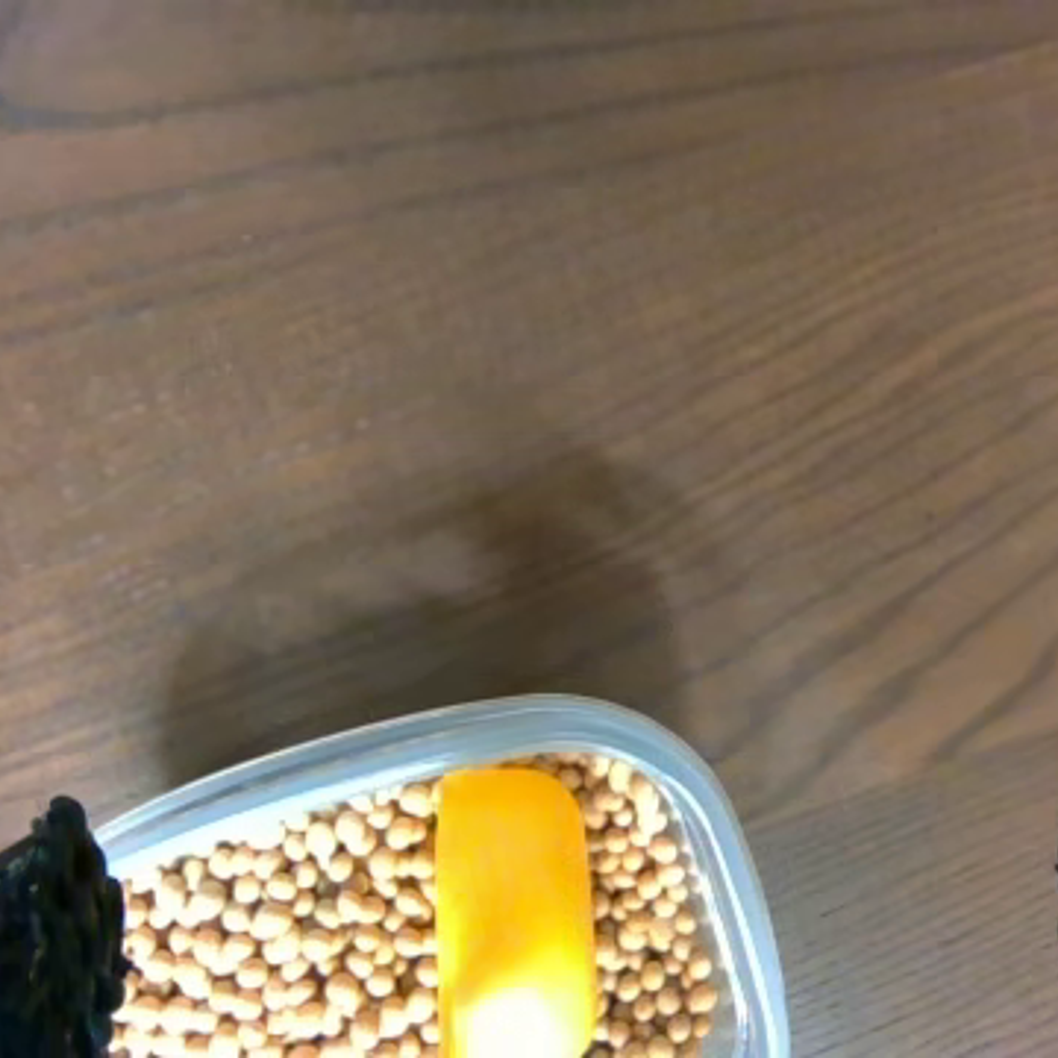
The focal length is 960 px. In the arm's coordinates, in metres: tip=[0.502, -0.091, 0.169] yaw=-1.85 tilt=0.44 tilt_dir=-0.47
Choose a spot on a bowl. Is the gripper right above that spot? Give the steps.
Bowl: at (401, 750)
Spot straight below the gripper: (509, 687)
Gap right in the image ≈ -0.023 m
Gap up in the image ≈ -0.013 m
Image right, in the arm's axes = (cos(yaw), sin(yaw)) = (cos(-1.85), sin(-1.85)) = (-0.276, -0.961)
Image up, in the arm's axes = (-sin(yaw), cos(yaw)) = (0.961, -0.276)
Move = gap right × image right + gap up × image up = -0.023 × (-0.276, -0.961) + (-0.013) × (0.961, -0.276) = (-0.006, 0.026) m
Target = tip + move = (0.502, -0.091) + (-0.006, 0.026) = (0.496, -0.065) m
Distance to move = √((-0.006)² + 0.026²) = 0.027 m
Lined up (within 0.02 m)? 0.027 ≥ 0.02, so no
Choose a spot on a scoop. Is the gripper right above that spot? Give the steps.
Scoop: at (518, 983)
Spot straight below the gripper: (509, 687)
Gap right in the image ≈ 0.001 m
Gap up in the image ≈ -0.051 m
Image right, in the arm's axes = (cos(yaw), sin(yaw)) = (cos(-1.85), sin(-1.85)) = (-0.276, -0.961)
Image up, in the arm's axes = (-sin(yaw), cos(yaw)) = (0.961, -0.276)
Move = gap right × image right + gap up × image up = 0.001 × (-0.276, -0.961) + (-0.051) × (0.961, -0.276) = (-0.049, 0.013) m
Target = tip + move = (0.502, -0.091) + (-0.049, 0.013) = (0.453, -0.078) m
Distance to move = √((-0.049)² + 0.013²) = 0.051 m
Lined up (within 0.02 m)? 0.051 ≥ 0.02, so no
